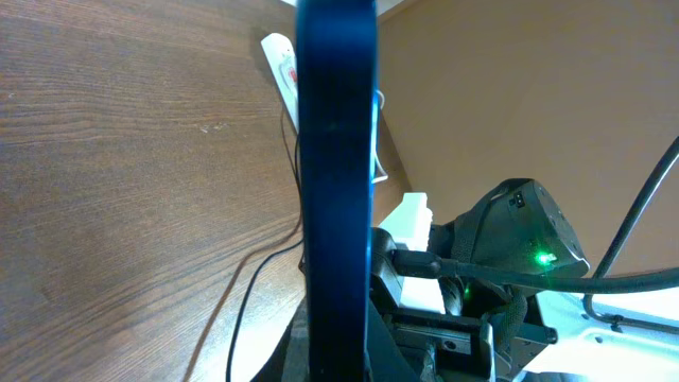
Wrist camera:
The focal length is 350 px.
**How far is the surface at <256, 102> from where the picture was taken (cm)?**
49.1 cm

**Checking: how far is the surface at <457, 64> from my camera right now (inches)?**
32.9 in

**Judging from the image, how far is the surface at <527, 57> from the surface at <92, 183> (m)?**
0.843 m

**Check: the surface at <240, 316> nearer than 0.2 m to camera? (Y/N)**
N

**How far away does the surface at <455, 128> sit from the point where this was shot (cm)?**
86.5 cm

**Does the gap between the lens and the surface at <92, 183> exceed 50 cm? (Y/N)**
N

